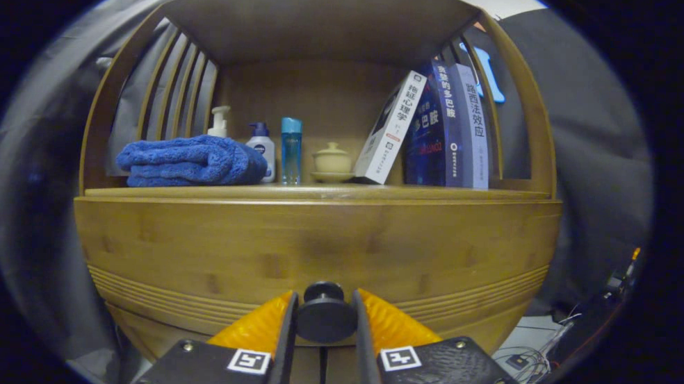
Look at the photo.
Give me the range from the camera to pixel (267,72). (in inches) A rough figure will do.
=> 19 inches
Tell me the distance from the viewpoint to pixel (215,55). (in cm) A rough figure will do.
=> 41 centimetres
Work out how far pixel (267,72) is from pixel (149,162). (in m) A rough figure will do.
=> 0.44 metres
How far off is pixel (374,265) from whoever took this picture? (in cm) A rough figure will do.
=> 16 centimetres
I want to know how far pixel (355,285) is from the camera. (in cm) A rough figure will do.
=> 16 centimetres
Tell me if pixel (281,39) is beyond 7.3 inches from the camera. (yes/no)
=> Yes
